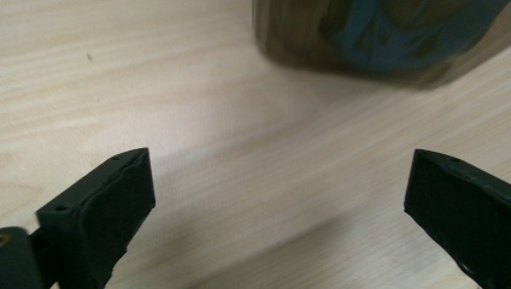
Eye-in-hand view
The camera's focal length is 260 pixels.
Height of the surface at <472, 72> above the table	0.0 inches
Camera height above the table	4.7 inches
